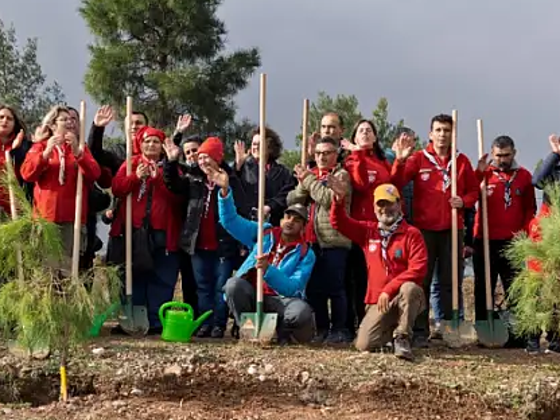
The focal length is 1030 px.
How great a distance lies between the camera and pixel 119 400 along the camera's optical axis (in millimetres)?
7689

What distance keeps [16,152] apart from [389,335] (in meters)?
3.87

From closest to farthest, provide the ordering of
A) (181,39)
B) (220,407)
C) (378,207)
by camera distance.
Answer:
(220,407), (378,207), (181,39)

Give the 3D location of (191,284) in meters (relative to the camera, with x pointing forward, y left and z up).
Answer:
(10.43, 0.90, -0.76)

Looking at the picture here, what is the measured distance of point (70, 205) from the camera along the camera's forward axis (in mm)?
9471

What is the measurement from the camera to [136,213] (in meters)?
9.93

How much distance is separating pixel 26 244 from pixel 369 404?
2.83 m

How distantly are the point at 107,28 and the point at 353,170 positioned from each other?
1378cm

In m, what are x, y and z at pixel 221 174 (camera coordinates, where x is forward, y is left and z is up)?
(9.62, 0.55, 0.34)

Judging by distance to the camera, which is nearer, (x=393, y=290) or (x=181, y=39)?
(x=393, y=290)

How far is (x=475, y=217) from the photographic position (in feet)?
34.3

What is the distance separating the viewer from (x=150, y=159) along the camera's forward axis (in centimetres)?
974

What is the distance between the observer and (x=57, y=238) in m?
7.76

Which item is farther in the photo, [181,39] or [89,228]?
[181,39]

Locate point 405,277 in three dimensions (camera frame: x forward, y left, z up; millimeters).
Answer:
(8938, -1089, -587)

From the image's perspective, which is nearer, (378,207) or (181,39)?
(378,207)

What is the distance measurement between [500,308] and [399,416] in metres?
3.28

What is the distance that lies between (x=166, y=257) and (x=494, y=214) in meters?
3.30

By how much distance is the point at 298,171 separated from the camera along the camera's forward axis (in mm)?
9895

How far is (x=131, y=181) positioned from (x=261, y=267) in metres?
1.54

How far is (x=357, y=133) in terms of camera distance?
999 cm

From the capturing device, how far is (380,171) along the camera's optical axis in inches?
392

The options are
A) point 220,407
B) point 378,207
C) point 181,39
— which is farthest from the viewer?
point 181,39
